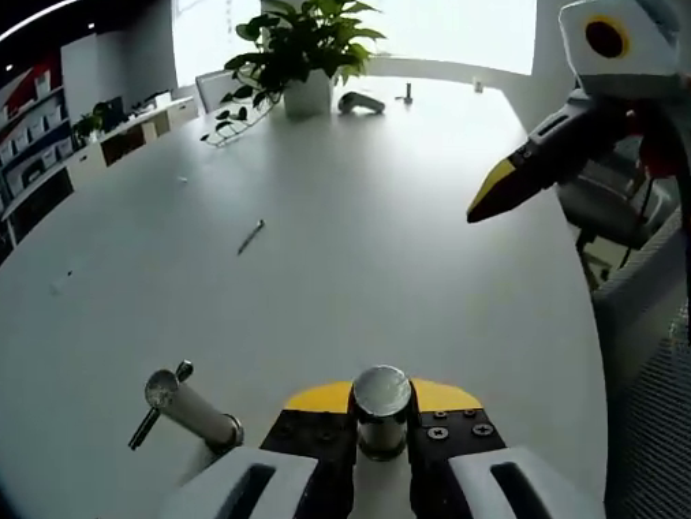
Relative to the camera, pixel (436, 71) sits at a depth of 1.798 meters.
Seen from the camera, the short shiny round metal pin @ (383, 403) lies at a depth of 0.087 meters.
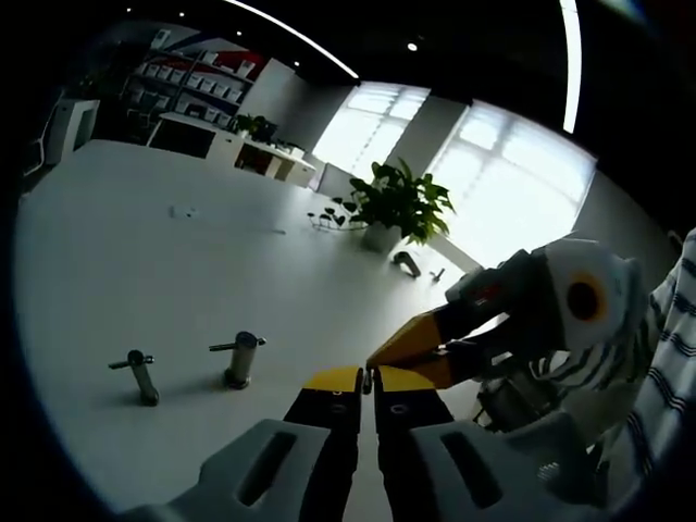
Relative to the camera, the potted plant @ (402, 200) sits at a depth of 0.801 meters.
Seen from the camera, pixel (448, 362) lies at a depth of 0.125 meters.
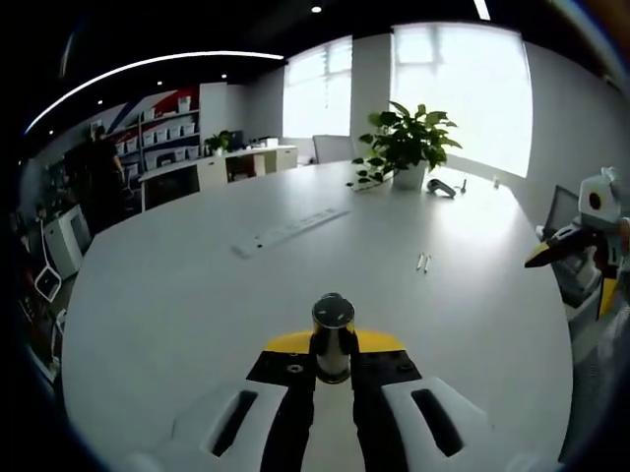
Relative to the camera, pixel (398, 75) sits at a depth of 1.907 meters.
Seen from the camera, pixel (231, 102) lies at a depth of 3.871 meters.
